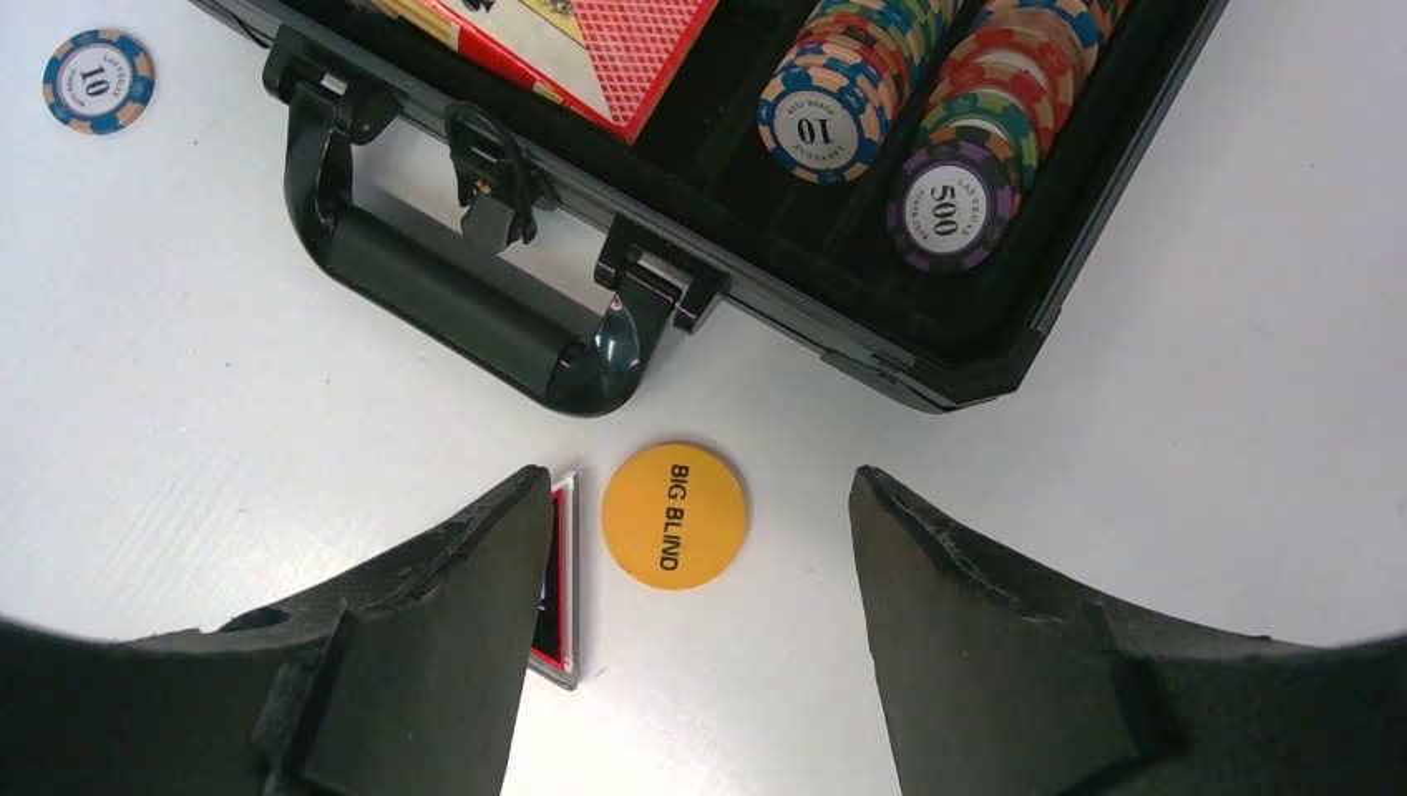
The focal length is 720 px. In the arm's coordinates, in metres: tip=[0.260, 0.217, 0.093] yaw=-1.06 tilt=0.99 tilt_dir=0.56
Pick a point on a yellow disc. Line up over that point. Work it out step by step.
Yellow disc: at (676, 504)
Where the gripper would land: (720, 473)
Error right in the image ≈ -0.014 m
Error up in the image ≈ -0.011 m
Image right, in the arm's axes = (cos(yaw), sin(yaw)) = (cos(-1.06), sin(-1.06)) = (0.489, -0.872)
Image up, in the arm's axes = (-sin(yaw), cos(yaw)) = (0.872, 0.489)
Move = error right * image right + error up * image up = -0.014 * (0.489, -0.872) + (-0.011) * (0.872, 0.489) = (-0.016, 0.007) m
New position = tip + move = (0.260, 0.217) + (-0.016, 0.007) = (0.244, 0.224) m
Distance to move = sqrt((-0.016)^2 + 0.007^2) = 0.017 m
Lined up to begin with (within 0.02 m)? 0.017 < 0.02, so yes
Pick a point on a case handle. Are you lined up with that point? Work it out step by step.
Case handle: at (578, 373)
Where the gripper would land: (720, 473)
Error right in the image ≈ -0.043 m
Error up in the image ≈ 0.031 m
Image right, in the arm's axes = (cos(yaw), sin(yaw)) = (cos(-1.06), sin(-1.06)) = (0.489, -0.872)
Image up, in the arm's axes = (-sin(yaw), cos(yaw)) = (0.872, 0.489)
Move = error right * image right + error up * image up = -0.043 * (0.489, -0.872) + 0.031 * (0.872, 0.489) = (0.006, 0.053) m
New position = tip + move = (0.260, 0.217) + (0.006, 0.053) = (0.266, 0.270) m
Distance to move = sqrt(0.006^2 + 0.053^2) = 0.053 m
Lined up (within 0.02 m)? 0.053 >= 0.02, so no
